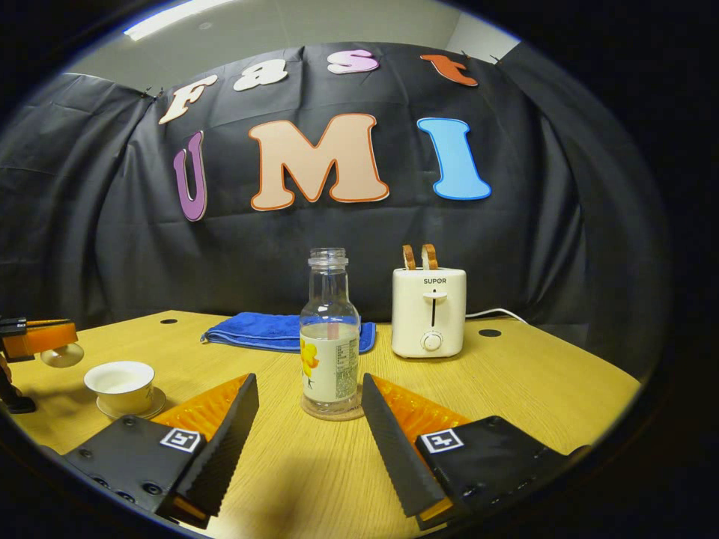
Prompt: The spot at column 446, row 132: more than 200 millimetres from the lens or not?
(A) No (B) Yes
Response: (B) Yes

Prompt: What's the distance from my viewpoint to the spot at column 335, row 338?
(A) 125 millimetres (B) 198 millimetres
Response: (B) 198 millimetres

Prompt: What is the direct line distance between the spot at column 335, row 338 and the spot at column 219, row 363?
(A) 255 millimetres (B) 676 millimetres (C) 415 millimetres
Response: (A) 255 millimetres

Prompt: What's the camera depth reading for the spot at column 224, row 427?
(A) 207 millimetres (B) 97 millimetres (C) 142 millimetres (D) 67 millimetres
Response: (D) 67 millimetres

Prompt: So how far away from us is the spot at column 281, row 232 in this picture?
(A) 1381 millimetres (B) 902 millimetres (C) 384 millimetres (D) 589 millimetres
Response: (D) 589 millimetres

